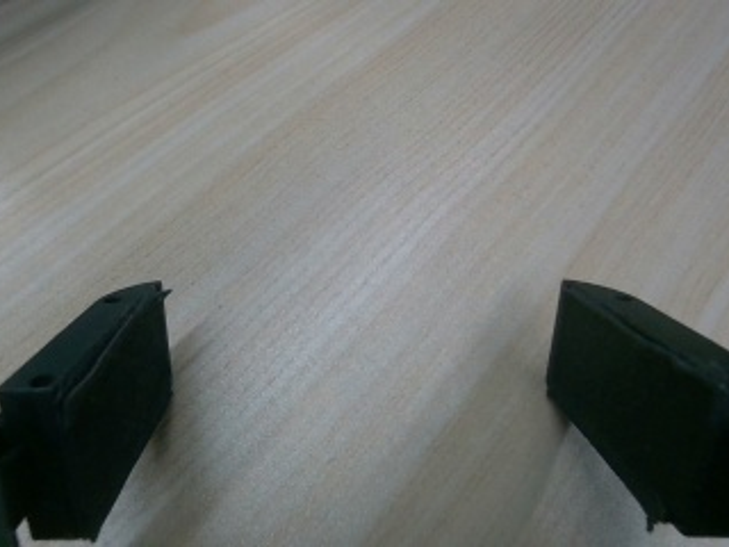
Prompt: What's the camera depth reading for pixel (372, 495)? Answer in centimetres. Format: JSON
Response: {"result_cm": 9.3}

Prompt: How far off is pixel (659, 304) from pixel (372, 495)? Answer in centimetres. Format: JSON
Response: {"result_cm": 7.9}

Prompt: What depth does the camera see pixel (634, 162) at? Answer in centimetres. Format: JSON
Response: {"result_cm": 14.1}

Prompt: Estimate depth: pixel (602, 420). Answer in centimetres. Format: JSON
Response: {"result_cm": 8.2}

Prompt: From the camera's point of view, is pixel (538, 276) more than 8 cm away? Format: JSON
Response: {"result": true}

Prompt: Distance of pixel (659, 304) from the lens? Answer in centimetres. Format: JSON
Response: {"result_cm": 11.9}

